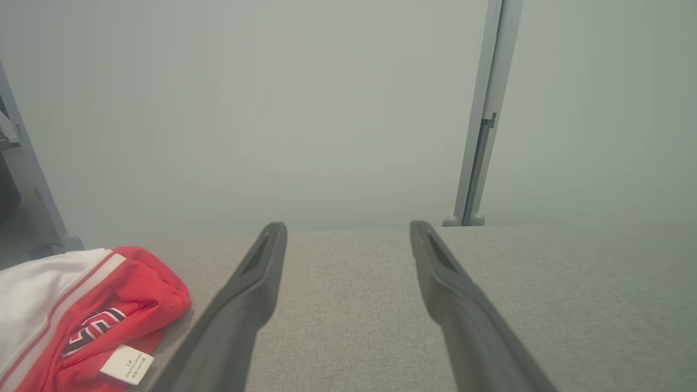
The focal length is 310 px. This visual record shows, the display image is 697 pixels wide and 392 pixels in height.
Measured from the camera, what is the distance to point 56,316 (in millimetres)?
249

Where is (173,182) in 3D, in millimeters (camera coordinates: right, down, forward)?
(-399, -30, 710)

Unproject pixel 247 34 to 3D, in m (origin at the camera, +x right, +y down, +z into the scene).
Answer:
(-0.194, -0.310, 0.607)

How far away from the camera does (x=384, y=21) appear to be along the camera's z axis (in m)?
0.617

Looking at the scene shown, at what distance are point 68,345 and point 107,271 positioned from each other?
66 millimetres

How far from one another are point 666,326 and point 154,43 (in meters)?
0.867

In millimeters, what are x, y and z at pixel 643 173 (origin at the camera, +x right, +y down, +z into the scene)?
(773, -61, 780)

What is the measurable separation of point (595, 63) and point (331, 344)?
2.653 feet

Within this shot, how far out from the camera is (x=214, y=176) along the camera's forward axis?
712 millimetres

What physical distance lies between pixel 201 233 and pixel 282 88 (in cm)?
40.3

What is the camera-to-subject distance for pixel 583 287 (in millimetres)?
346

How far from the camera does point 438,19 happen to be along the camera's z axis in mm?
622

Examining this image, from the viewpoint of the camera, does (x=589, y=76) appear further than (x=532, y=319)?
Yes

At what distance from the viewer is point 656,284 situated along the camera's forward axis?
0.352 m

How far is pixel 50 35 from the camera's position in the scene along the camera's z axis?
1.877 feet

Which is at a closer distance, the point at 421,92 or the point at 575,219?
the point at 421,92

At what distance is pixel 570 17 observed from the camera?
0.633 m

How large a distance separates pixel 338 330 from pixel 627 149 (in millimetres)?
879

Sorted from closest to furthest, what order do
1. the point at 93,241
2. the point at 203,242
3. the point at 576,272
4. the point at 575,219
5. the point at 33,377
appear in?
the point at 33,377 < the point at 576,272 < the point at 203,242 < the point at 93,241 < the point at 575,219

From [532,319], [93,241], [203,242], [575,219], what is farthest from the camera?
[575,219]

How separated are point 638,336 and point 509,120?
1.794 ft

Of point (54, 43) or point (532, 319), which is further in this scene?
point (54, 43)

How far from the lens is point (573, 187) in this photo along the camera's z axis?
0.793 m
